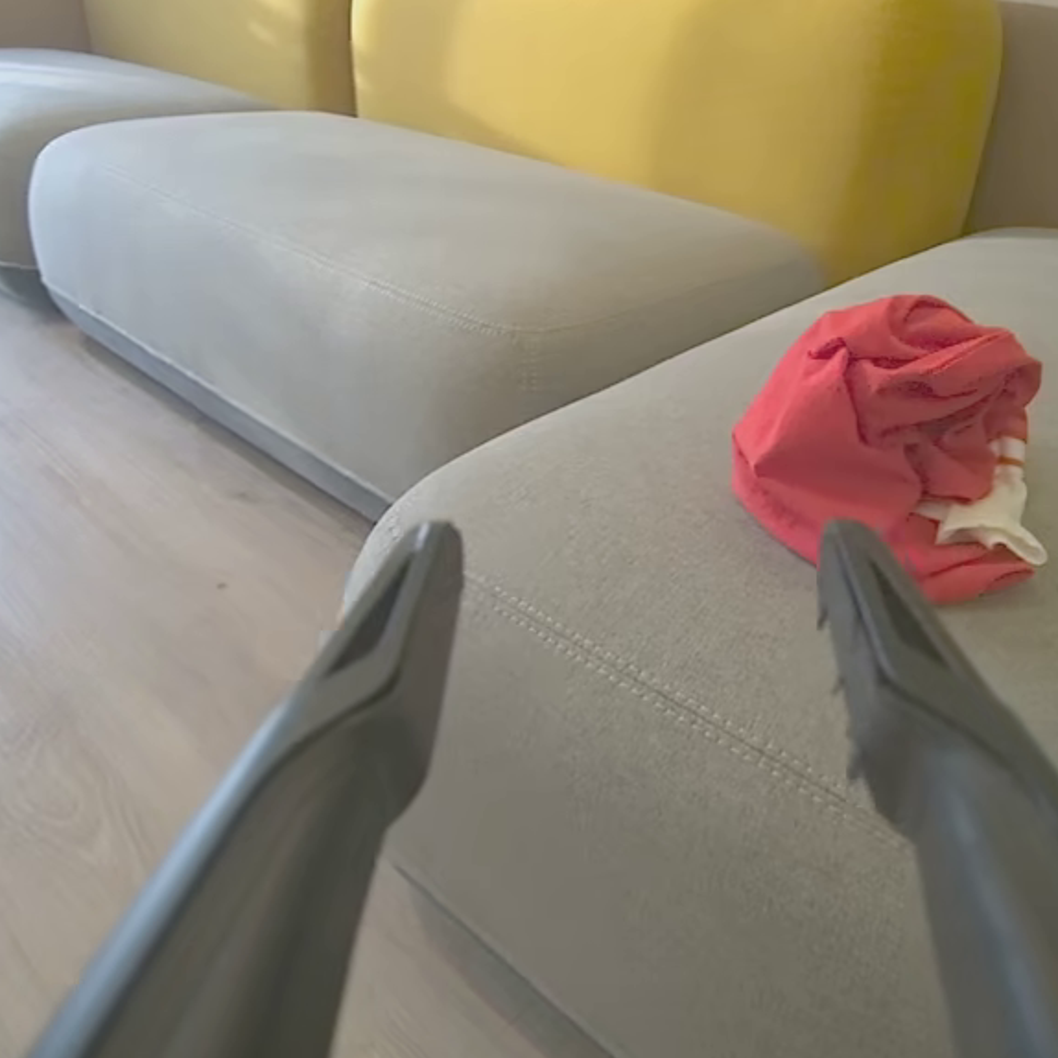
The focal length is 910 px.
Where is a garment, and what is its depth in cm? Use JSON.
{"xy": [891, 424], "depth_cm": 41.8}
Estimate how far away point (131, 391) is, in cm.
138.9
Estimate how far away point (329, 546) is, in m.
1.06
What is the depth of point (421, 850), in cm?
53.4
